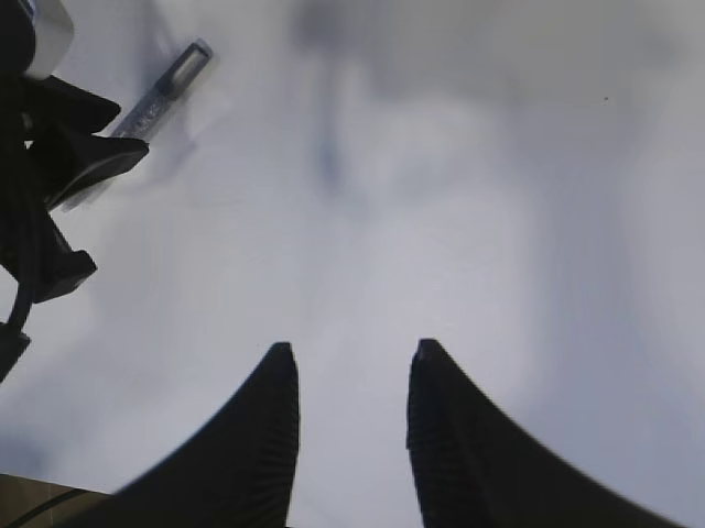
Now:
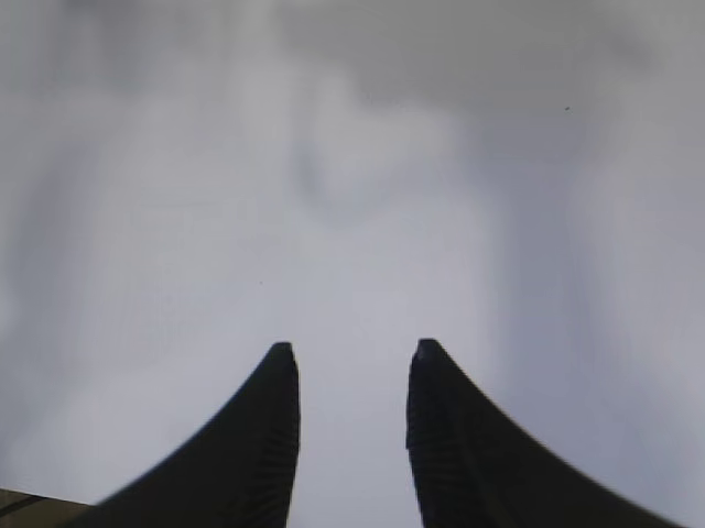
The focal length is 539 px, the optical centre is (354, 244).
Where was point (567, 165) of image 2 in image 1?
[605, 156]
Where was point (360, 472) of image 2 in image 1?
[395, 468]
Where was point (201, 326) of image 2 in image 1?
[235, 322]
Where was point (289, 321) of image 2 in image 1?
[322, 318]
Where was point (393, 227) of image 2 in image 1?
[426, 222]
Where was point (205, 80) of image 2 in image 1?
[236, 80]
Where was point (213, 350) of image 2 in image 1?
[247, 346]
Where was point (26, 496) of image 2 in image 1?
[69, 489]
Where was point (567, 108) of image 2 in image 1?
[605, 97]
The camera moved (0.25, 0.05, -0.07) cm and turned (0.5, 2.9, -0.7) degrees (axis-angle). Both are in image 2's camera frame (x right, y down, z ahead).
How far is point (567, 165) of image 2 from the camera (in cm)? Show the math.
Match in image 1: (605, 156)
Lens distortion: small
Corrected for the turn = (605, 156) rotated by (-0.5, -2.9, 0.7) degrees = (573, 166)
Shift in x = 573 - 567 = 6 px, too small to triangulate
Depth ≈ 28.8 cm
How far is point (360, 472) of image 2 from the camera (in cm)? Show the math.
Match in image 1: (395, 468)
Lens distortion: small
Corrected for the turn = (395, 468) rotated by (-0.5, -2.9, 0.7) degrees = (365, 473)
Shift in x = 365 - 360 = 5 px, too small to triangulate
Depth ≈ 33.3 cm
